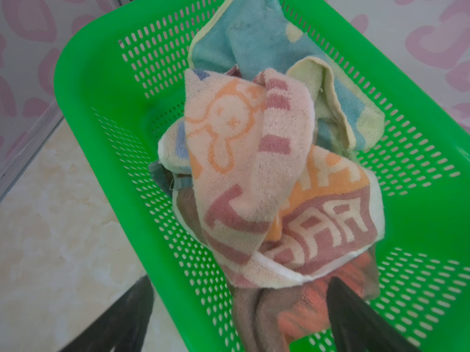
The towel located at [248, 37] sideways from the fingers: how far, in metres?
0.013 metres to the right
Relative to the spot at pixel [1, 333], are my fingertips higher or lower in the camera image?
higher
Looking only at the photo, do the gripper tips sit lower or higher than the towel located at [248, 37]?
lower
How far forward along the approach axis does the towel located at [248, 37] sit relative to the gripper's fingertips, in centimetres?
18.5 centimetres
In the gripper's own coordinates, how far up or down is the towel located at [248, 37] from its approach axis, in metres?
0.116 metres up
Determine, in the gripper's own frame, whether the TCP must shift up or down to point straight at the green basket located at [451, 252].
down
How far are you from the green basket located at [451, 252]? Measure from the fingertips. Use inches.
7.9 inches
